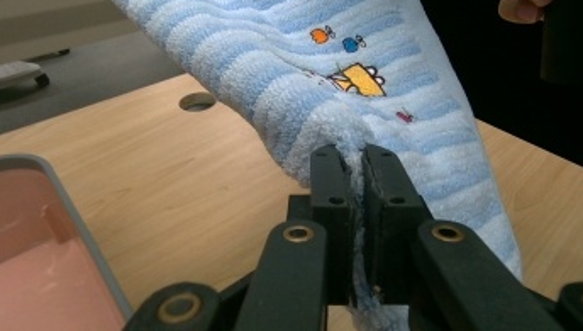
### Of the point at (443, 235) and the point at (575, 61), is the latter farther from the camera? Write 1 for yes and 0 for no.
1

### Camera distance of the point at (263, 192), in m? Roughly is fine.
0.37 meters from the camera.

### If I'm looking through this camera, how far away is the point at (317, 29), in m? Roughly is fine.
Depth: 0.18 meters.

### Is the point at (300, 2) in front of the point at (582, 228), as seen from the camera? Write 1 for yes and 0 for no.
1

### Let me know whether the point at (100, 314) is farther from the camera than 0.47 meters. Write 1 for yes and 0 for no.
0

